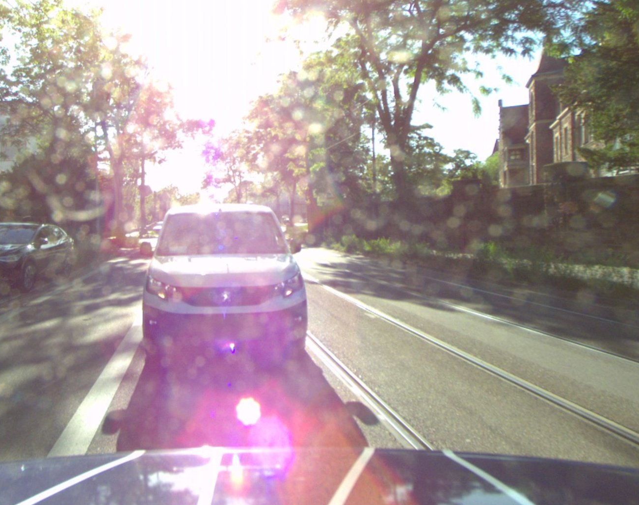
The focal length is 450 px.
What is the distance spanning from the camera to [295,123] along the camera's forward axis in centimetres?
2675

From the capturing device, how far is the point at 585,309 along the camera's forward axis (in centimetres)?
917

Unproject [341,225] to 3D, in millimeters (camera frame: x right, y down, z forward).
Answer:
(1180, -2022, 33948)

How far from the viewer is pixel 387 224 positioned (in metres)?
26.1

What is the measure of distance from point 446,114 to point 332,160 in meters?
23.4

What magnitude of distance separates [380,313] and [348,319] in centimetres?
82

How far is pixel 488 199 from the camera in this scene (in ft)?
58.1

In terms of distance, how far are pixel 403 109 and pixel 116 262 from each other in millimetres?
12486

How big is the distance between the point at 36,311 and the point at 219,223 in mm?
5058

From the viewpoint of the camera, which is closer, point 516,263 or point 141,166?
point 516,263

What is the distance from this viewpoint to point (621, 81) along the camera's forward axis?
14992 millimetres

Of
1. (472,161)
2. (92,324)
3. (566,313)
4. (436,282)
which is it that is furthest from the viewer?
(472,161)

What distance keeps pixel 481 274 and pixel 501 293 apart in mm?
1568

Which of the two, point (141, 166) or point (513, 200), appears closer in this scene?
point (513, 200)

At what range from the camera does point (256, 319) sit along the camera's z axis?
4.24 metres

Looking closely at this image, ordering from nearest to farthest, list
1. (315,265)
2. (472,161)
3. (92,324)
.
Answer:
(92,324)
(315,265)
(472,161)

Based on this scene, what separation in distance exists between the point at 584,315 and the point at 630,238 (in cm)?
514

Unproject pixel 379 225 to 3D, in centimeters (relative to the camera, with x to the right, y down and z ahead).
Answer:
(305, -160, 2717)

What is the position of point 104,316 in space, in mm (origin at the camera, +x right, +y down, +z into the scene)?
(-3904, 1181, 7485)

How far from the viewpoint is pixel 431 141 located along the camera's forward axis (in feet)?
155

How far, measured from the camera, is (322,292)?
33.8ft

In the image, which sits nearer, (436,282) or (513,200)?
(436,282)

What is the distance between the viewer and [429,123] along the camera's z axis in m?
46.1
